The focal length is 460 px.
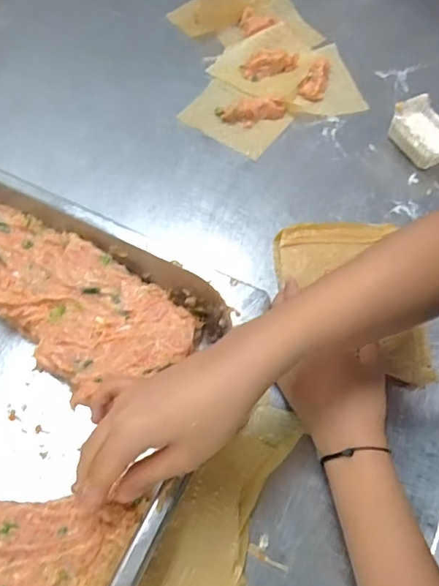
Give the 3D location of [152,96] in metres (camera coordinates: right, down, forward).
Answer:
(-0.086, -0.248, 0.576)

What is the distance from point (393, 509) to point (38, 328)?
0.993 feet

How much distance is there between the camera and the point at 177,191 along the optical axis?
500mm

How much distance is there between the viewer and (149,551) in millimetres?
286

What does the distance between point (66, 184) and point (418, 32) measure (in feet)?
1.76

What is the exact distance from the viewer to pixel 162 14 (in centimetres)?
63.8

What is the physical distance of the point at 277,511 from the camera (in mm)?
364

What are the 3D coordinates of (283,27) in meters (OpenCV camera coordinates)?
(0.081, -0.345, 0.607)

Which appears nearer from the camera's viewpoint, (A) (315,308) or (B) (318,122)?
(A) (315,308)

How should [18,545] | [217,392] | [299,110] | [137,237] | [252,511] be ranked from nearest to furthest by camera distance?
[217,392] → [18,545] → [252,511] → [137,237] → [299,110]

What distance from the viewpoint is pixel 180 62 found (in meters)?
0.60

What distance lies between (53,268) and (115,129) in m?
0.23

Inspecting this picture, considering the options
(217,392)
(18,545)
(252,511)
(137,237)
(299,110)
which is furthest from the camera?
(299,110)

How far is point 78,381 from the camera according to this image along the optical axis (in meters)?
0.36

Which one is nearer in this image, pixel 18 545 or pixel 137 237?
pixel 18 545

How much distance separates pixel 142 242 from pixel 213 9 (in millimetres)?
366

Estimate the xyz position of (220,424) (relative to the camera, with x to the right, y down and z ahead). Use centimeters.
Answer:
(0.0, 7.5, 26.0)

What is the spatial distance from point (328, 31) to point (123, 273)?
19.25 inches

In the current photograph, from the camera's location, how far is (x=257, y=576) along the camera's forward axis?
342 mm

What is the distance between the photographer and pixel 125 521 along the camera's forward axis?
11.94 inches

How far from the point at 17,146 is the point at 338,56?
1.387 ft

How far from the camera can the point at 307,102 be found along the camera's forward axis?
573mm

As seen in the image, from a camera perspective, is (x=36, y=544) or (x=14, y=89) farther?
(x=14, y=89)
